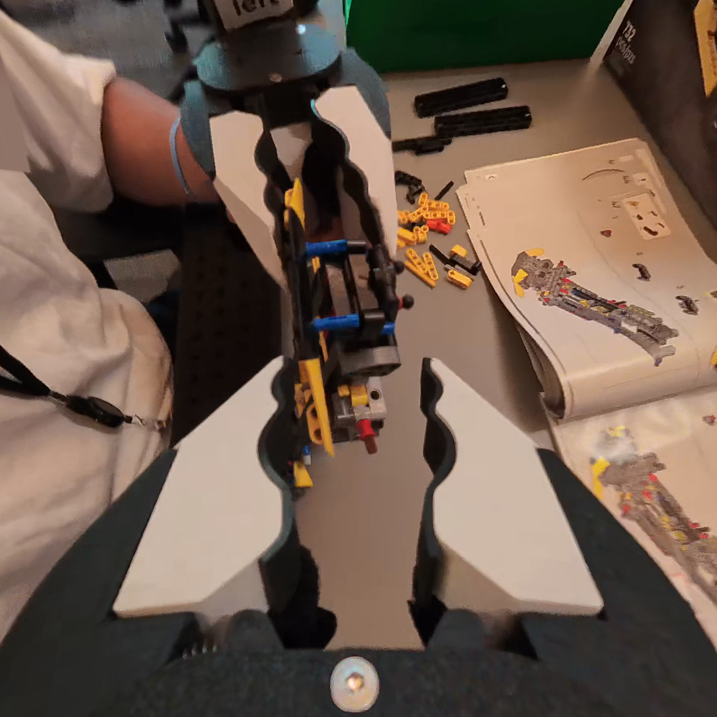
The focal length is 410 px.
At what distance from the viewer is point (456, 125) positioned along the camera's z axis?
1.566 ft

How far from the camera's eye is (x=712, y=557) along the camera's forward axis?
298mm

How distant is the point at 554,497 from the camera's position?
0.077 metres

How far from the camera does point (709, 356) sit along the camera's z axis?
318mm

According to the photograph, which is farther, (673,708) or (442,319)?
(442,319)

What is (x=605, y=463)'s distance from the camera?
33.0cm

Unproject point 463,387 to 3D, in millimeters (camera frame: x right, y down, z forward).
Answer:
(30, 9, 115)

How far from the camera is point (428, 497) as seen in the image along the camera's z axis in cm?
7.7

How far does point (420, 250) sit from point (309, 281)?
0.941 feet

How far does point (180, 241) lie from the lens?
0.476m

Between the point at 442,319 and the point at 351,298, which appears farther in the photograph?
the point at 442,319

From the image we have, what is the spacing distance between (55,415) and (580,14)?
0.627 meters

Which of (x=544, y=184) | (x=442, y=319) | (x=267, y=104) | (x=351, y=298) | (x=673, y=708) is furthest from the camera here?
(x=544, y=184)

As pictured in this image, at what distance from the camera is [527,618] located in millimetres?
56

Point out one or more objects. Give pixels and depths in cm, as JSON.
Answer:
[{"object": "open instruction booklet", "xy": [612, 259], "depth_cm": 40.3}, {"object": "green box", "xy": [481, 13], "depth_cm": 46.0}, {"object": "assembly", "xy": [349, 296], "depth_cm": 16.3}]

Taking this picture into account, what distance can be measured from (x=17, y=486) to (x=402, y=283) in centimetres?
34.5

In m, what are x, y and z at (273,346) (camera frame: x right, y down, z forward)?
(-0.076, -0.009, 0.372)

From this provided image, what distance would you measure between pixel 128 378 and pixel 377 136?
0.313 metres
